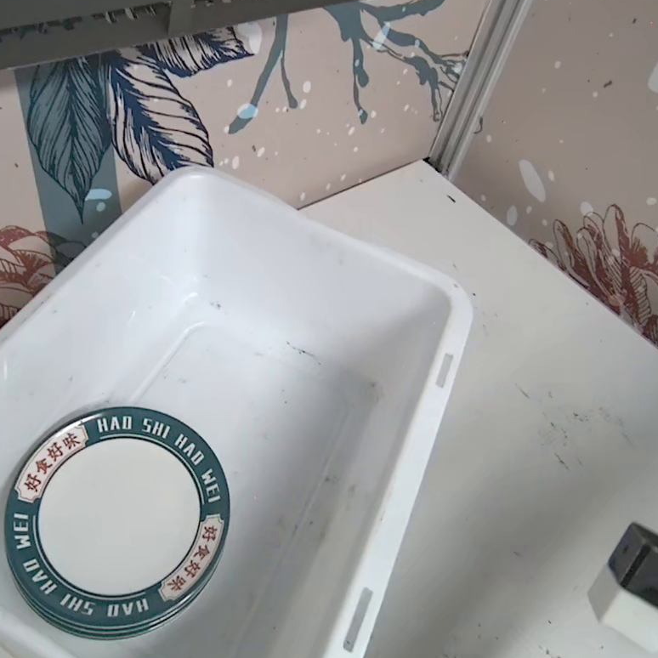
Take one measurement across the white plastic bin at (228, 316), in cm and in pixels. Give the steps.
Actual span ≈ 31.8 cm
Edge pixels: (9, 324), (390, 573)
Span in the image = √((390 − 9)² + (573 − 324)²) = 455 px
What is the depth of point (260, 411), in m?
0.59
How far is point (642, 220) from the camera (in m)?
0.75
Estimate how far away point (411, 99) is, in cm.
82.5
